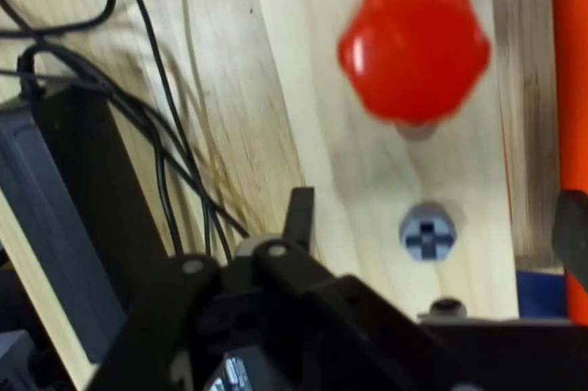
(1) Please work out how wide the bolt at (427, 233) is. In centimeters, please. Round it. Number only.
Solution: 2
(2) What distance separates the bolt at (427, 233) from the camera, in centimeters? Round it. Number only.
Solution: 17
